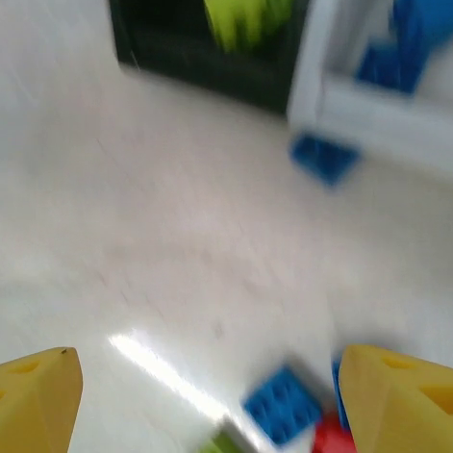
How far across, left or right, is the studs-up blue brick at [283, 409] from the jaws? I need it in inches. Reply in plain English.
The left/right gap between the gripper fingers and the studs-up blue brick at [283, 409] measures 1.6 inches to the right.
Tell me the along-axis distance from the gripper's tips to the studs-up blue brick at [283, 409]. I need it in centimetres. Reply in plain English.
The remaining forward travel before the fingers are even with the studs-up blue brick at [283, 409] is 7.0 centimetres.
